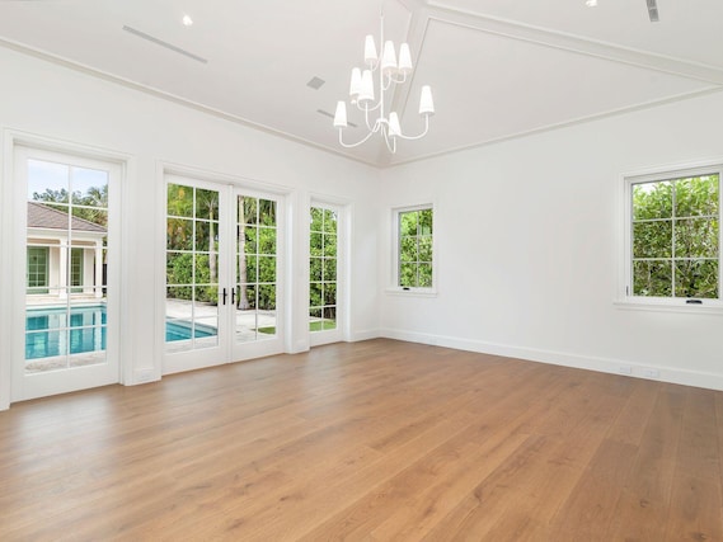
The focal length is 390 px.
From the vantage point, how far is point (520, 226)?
527 cm

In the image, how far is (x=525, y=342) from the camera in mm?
5205

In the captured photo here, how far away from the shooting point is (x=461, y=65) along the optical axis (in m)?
4.33

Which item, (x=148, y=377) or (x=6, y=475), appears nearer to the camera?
(x=6, y=475)

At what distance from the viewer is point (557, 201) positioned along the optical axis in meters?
4.94

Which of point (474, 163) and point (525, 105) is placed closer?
point (525, 105)

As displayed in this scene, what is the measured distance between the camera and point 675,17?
126 inches

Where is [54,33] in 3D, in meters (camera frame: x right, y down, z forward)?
(-2.61, -2.02, 3.32)

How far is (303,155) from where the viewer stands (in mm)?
5702

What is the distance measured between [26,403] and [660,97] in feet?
22.7

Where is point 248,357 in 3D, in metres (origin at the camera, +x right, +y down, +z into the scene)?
(-1.51, 1.15, 5.17)

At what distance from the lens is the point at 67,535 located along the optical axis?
5.72 feet

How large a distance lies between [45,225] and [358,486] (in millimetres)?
3718

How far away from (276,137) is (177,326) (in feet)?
9.18

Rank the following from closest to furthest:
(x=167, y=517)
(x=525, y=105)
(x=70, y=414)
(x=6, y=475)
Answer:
(x=167, y=517) → (x=6, y=475) → (x=70, y=414) → (x=525, y=105)

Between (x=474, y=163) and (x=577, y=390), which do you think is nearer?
(x=577, y=390)

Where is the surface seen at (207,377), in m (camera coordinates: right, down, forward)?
(-1.71, 1.19, 4.32)

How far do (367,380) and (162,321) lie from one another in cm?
235

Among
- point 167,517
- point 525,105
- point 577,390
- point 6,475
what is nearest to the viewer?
point 167,517

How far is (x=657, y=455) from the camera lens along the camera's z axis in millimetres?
2538

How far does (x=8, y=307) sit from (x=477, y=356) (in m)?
5.15

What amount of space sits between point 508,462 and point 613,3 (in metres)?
3.71

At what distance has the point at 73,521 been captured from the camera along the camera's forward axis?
6.04 ft
